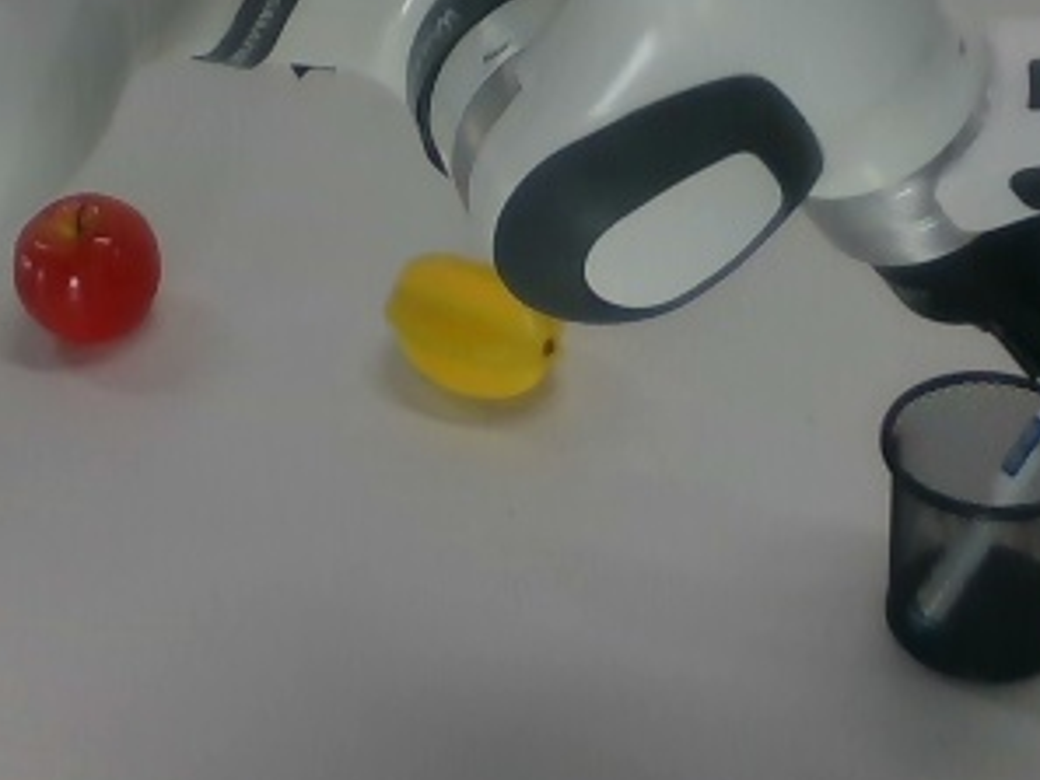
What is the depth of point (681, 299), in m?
0.699
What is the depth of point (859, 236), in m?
0.746
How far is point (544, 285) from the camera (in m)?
0.693
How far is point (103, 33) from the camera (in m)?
0.602
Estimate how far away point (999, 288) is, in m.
0.774
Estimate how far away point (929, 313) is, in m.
0.794
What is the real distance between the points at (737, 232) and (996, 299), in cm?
14.3
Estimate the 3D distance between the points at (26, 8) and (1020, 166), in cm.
33.8
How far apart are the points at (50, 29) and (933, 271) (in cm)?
34.5
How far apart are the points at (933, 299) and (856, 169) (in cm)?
9.3
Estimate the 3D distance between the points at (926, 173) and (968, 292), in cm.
7.8
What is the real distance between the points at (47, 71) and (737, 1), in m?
0.211
